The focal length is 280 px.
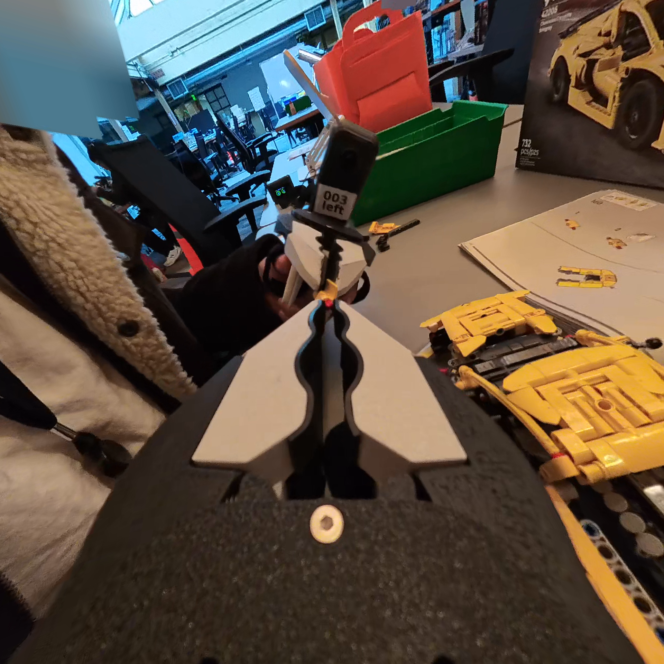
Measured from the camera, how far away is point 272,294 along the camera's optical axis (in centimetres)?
30.4

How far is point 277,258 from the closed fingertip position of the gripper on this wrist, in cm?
10.4

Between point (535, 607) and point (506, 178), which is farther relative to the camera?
point (506, 178)

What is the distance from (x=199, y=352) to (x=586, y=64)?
1.899 feet

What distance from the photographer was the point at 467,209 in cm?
45.1

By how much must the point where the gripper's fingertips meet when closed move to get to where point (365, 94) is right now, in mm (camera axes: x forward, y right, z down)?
(698, 104, -709)

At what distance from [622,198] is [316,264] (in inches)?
16.13

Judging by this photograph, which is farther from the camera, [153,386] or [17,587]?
[153,386]

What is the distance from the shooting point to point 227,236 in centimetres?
100.1

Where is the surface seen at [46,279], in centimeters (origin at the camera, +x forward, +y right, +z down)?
(19.5, -20.0, -3.7)

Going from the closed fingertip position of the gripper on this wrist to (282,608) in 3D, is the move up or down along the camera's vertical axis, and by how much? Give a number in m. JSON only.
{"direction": "down", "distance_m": 0.055}

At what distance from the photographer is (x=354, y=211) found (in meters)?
0.522

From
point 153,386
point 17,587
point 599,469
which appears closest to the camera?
point 599,469

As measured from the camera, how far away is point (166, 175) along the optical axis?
1.102 meters

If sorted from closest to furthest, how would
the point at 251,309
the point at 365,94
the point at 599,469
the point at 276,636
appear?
the point at 276,636 < the point at 599,469 < the point at 251,309 < the point at 365,94

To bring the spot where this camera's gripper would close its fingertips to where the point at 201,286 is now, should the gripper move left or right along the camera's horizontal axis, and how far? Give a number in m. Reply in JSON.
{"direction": "left", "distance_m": 0.153}

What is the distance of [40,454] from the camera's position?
0.608ft

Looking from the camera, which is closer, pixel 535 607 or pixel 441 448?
pixel 535 607

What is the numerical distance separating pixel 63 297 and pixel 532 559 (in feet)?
0.933

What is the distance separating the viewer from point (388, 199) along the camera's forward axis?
0.512 m

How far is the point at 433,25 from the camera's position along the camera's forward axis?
3.281m

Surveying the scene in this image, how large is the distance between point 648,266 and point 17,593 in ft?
1.657

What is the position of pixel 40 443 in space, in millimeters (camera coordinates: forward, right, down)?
(188, -196, 75)

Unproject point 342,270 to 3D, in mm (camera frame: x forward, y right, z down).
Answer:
(181, 7, -40)

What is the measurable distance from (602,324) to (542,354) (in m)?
0.066

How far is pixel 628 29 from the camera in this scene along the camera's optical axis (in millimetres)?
298

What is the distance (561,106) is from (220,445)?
0.578 meters
